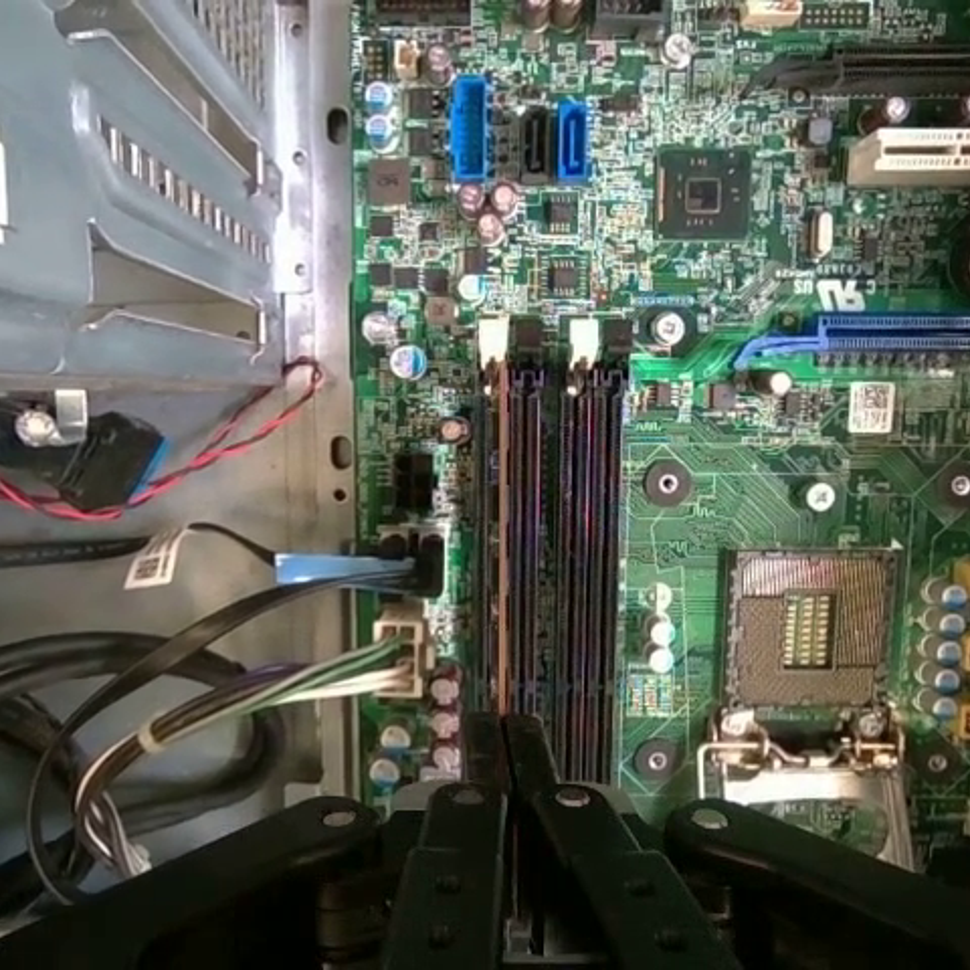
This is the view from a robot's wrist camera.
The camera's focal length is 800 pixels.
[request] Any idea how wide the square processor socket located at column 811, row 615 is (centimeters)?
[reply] Roughly 4.2 centimeters
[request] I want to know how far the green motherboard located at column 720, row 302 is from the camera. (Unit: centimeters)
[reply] Roughly 19.9 centimeters
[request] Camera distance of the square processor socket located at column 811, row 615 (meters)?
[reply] Roughly 0.208 meters
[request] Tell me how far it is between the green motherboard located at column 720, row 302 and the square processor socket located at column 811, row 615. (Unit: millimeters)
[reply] Roughly 85 millimeters
